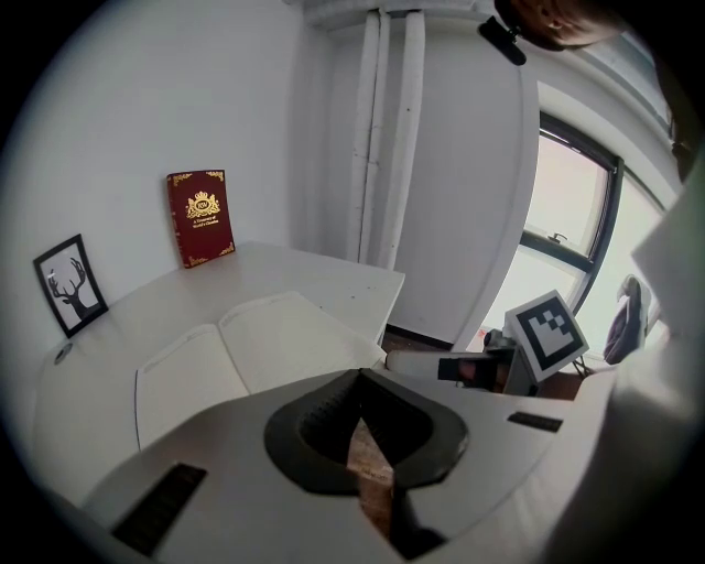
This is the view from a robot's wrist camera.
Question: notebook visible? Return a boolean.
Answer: true

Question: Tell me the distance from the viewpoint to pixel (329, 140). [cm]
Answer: 76.4

